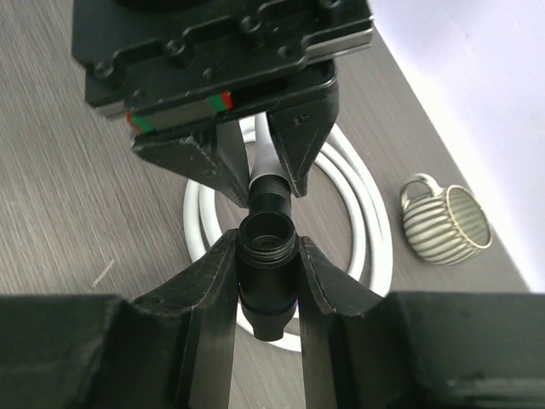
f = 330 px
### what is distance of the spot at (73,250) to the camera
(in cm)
roughly 24.6 centimeters

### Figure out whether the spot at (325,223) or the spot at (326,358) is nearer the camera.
the spot at (326,358)

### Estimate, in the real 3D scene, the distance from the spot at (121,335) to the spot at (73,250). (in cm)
roughly 24.3 centimeters

